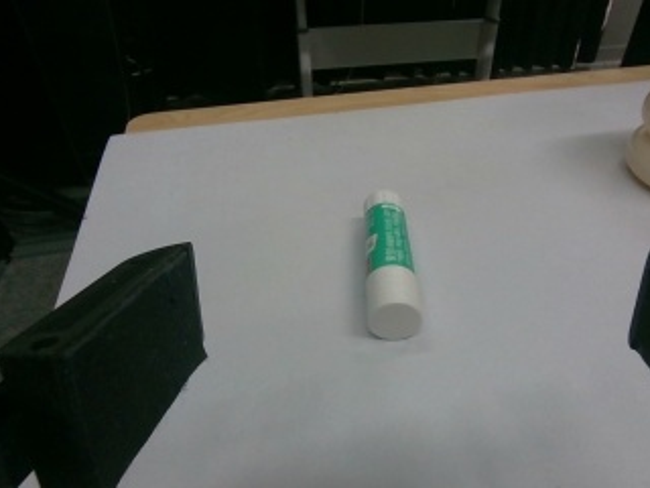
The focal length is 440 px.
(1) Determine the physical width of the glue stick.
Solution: 2.1cm
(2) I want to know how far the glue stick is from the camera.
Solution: 20.3cm
